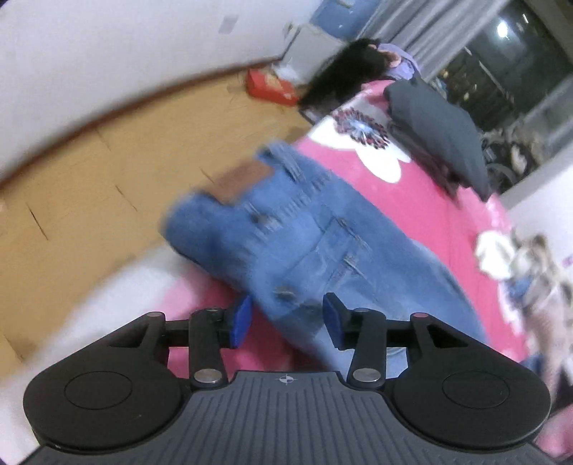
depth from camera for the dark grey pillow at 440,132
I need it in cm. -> 44 centimetres
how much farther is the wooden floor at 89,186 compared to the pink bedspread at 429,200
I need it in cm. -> 19 centimetres
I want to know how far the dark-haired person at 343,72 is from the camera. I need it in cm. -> 103 centimetres
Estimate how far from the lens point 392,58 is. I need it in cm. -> 100 centimetres
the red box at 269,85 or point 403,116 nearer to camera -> point 403,116
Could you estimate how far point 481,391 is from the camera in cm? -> 4 centimetres
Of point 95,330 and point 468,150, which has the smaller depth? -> point 95,330
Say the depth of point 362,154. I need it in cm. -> 42 centimetres
